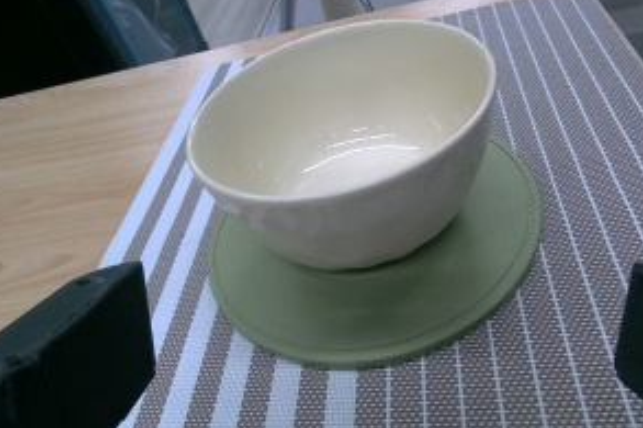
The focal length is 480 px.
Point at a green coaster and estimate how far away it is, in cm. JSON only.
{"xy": [378, 293], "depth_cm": 19.9}
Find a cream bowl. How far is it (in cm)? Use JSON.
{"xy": [347, 139], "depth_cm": 25.2}
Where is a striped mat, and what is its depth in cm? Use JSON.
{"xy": [540, 424], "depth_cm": 15.3}
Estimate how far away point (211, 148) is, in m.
0.201
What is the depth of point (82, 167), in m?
0.345
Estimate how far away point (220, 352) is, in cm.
20.4
